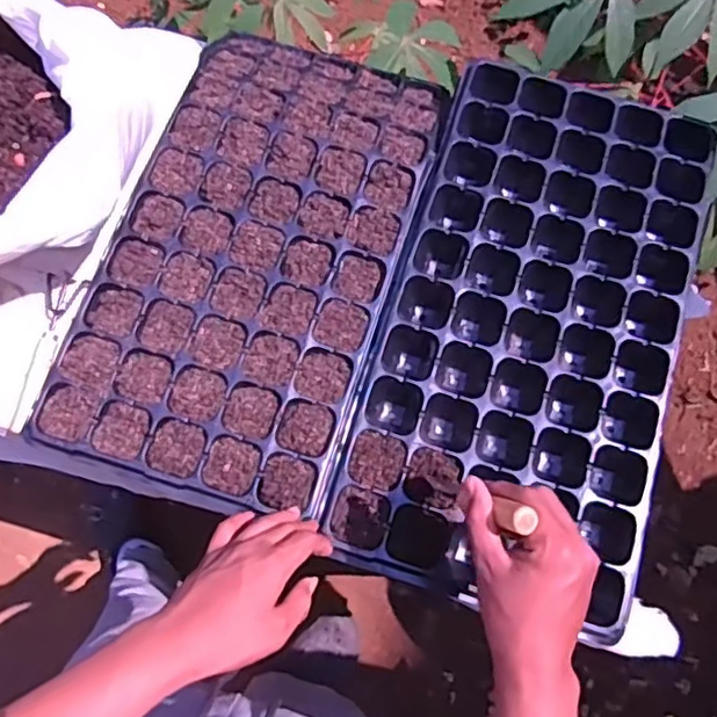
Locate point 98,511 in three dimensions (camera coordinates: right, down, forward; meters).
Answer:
(-0.492, 0.288, 1.306)

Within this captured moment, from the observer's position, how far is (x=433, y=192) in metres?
0.69

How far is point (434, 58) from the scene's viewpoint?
3.099 feet

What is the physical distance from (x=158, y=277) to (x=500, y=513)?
0.40m

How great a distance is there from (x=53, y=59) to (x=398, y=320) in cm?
37.9

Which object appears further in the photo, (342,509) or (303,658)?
(303,658)

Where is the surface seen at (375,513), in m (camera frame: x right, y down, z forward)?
(0.015, 0.135, 0.601)

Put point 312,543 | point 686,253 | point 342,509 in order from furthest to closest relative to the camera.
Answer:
point 686,253 → point 342,509 → point 312,543

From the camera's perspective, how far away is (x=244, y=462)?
61.5 centimetres

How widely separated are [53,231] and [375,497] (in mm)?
358

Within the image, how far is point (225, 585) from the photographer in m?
0.48

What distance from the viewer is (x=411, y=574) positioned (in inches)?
24.54

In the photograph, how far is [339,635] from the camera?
1.28 meters

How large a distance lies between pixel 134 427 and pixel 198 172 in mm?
264

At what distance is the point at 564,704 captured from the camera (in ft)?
1.41

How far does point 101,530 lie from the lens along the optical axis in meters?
1.35

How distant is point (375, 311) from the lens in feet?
2.18

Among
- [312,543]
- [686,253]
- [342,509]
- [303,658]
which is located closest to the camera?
[312,543]

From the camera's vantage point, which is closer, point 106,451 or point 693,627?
point 106,451

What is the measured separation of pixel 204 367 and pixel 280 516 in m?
0.16

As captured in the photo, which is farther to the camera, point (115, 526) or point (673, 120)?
point (115, 526)

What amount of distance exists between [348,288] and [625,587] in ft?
1.19

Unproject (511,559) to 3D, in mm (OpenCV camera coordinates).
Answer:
(98, 129, 445)
